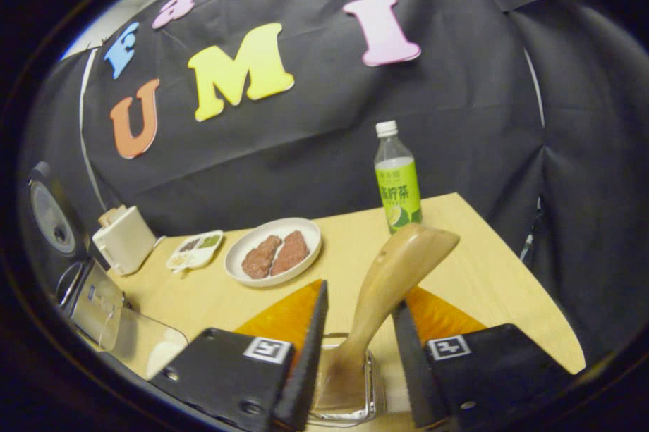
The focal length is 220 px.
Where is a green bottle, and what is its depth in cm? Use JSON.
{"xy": [396, 165], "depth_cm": 31.8}
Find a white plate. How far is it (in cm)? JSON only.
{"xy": [283, 226], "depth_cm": 48.2}
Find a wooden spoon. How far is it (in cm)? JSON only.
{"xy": [420, 246], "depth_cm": 9.1}
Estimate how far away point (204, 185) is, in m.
0.61
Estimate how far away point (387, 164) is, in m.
0.32
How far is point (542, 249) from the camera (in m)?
0.62
